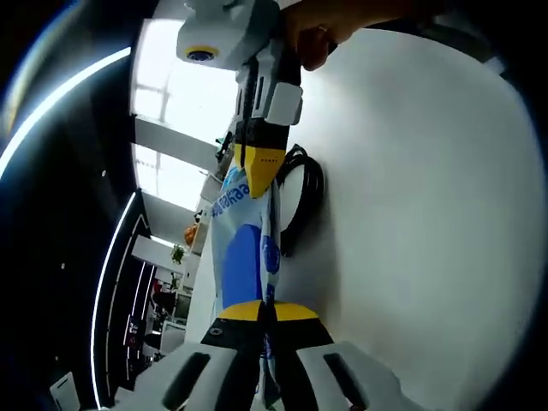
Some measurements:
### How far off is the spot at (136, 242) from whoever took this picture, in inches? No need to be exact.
173 inches from the camera.

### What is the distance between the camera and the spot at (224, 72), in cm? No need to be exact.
I'd say 180 centimeters.

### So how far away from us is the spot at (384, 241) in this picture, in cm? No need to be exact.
I'd say 10 centimeters.

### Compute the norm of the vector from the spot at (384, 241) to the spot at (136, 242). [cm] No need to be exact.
About 608 centimeters, straight-line.

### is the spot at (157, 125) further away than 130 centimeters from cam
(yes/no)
yes

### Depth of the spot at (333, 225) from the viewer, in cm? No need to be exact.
About 15 centimeters.

